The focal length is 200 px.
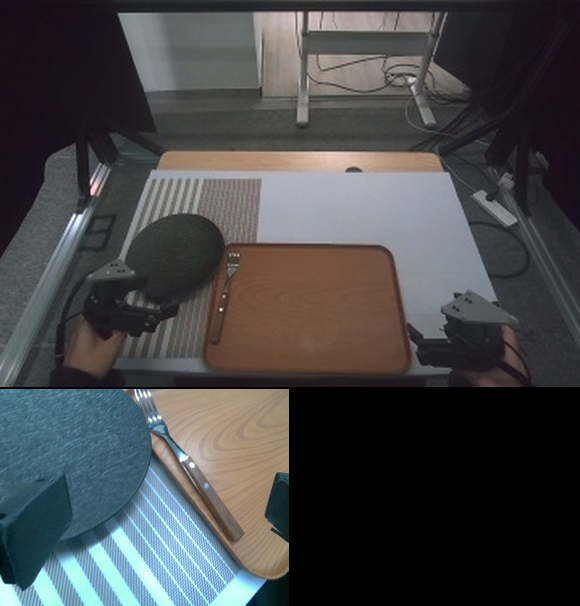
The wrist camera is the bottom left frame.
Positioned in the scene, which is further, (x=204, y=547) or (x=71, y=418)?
(x=71, y=418)

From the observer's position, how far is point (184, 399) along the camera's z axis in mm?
267

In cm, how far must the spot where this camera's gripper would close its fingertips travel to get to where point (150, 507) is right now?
8.9

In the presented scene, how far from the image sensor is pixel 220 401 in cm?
27.8

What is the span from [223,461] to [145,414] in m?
0.110

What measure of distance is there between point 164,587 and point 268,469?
193 millimetres

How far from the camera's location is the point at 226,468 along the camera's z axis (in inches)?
8.98

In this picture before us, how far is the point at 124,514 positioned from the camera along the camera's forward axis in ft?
0.617

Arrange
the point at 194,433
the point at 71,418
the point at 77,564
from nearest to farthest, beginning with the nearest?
the point at 77,564, the point at 71,418, the point at 194,433

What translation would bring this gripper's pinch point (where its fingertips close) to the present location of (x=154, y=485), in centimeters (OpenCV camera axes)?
(0.0, -0.8, 9.9)

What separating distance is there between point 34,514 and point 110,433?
15.8 cm

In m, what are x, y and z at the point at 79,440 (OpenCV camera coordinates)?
(-0.065, -0.058, 0.201)

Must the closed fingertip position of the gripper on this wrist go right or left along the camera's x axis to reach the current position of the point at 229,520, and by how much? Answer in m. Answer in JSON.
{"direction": "right", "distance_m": 0.073}

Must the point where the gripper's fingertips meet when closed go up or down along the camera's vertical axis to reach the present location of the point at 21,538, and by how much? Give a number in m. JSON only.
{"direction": "down", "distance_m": 0.017}

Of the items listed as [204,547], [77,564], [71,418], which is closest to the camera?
[77,564]

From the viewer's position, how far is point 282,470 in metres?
0.241

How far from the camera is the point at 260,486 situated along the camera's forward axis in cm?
22.4

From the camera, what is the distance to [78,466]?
0.615 ft

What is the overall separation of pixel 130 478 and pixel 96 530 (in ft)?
0.184

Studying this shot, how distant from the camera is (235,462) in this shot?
234mm

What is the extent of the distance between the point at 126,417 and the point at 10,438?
0.372ft

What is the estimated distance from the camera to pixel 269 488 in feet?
0.739

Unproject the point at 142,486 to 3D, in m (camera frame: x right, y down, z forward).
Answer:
(-0.002, -0.011, 0.203)

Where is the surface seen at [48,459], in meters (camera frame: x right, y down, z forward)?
(-0.089, -0.035, 0.188)

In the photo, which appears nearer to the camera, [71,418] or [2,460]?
[2,460]

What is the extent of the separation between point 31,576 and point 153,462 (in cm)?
17.1
